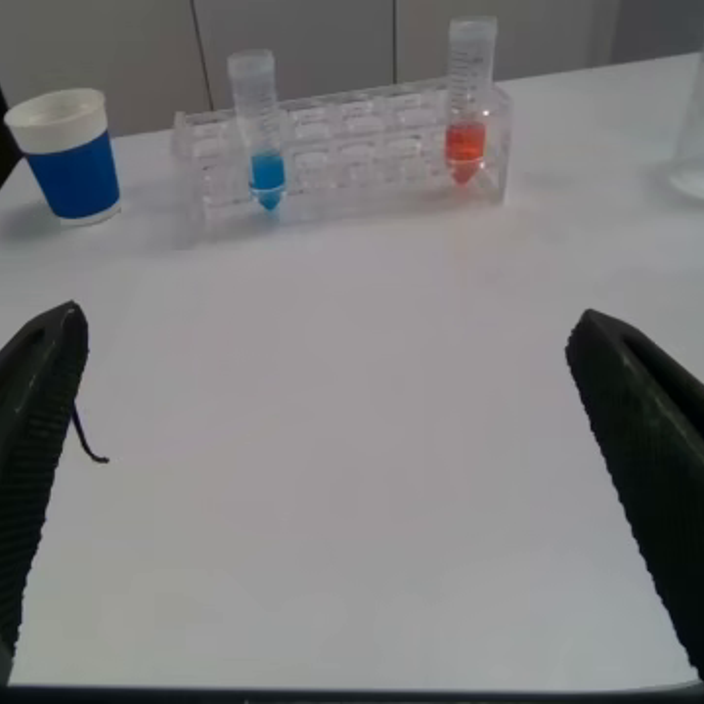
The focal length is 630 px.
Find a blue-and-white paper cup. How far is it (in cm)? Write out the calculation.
Position in the image: (55, 124)
Opposite edges: (52, 92), (72, 223)
Apparent span = √((72 − 52)² + (223 − 92)²) = 133 px
Actual span ≈ 10.6 cm
Depth = focal length × actual span ÷ apparent span = 630 × 10.6 ÷ 133 = 50.2 cm
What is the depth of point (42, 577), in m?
0.283
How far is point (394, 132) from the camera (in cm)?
44.2
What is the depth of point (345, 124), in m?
0.462
